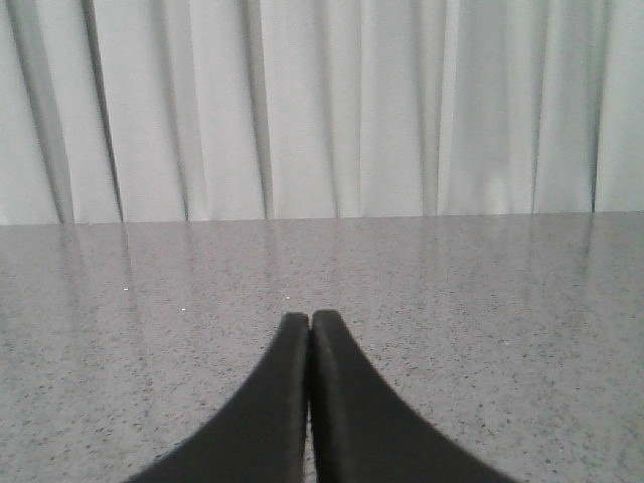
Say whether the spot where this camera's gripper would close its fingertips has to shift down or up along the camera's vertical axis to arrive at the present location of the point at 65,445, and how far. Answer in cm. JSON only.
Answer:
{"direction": "down", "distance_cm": 11.3}

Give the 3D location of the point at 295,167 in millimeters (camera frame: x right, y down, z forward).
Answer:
(-22, -82, 783)

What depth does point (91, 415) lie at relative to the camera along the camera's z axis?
13.53 inches

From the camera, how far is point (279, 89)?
0.750m

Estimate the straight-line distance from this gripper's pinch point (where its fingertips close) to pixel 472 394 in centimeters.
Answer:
26.5

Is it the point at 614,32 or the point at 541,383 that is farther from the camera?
the point at 614,32

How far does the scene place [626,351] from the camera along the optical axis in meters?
0.383

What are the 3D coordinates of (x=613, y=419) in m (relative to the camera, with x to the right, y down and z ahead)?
(0.190, 0.125, 0.311)

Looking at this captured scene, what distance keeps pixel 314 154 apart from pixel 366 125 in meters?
0.093

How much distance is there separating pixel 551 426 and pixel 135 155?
683 mm

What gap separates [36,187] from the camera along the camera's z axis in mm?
826

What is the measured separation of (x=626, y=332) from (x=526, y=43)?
0.477 metres

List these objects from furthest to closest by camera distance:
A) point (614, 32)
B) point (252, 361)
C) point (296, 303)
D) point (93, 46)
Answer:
point (93, 46), point (614, 32), point (296, 303), point (252, 361)

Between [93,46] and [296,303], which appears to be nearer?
[296,303]

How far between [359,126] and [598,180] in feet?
1.218

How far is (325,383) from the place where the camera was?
0.283 feet

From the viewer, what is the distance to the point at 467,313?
458 millimetres

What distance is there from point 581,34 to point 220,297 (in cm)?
61.6

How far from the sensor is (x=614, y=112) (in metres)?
0.728

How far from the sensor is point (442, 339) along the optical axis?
1.363 feet

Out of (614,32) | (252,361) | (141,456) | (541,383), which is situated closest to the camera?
(141,456)

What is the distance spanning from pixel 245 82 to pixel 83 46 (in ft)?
0.819

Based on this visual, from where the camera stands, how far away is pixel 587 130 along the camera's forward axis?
74.5 cm

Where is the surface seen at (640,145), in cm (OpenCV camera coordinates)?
(48.8, -10.9, 73.4)

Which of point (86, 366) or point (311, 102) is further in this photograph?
point (311, 102)

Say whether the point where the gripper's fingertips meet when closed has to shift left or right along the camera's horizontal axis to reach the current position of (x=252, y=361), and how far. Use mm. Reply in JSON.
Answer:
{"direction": "left", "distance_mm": 46}

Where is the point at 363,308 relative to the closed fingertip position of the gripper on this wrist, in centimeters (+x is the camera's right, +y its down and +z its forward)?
(5.2, 5.6, 35.8)
